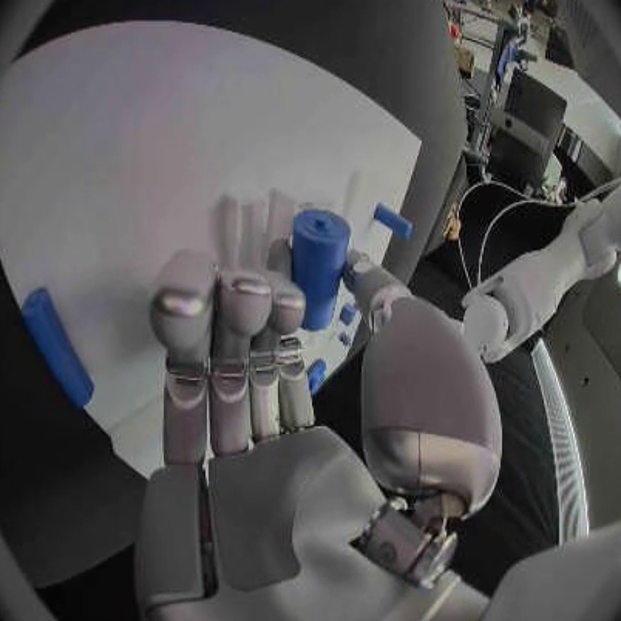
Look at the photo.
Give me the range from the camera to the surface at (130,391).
Somewhere near 0.104 m.
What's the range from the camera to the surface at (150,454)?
Depth: 0.140 m.
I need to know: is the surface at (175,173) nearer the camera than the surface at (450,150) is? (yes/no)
Yes
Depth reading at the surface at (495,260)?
Around 1.963 m.
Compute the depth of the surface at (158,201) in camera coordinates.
0.074 m, roughly.
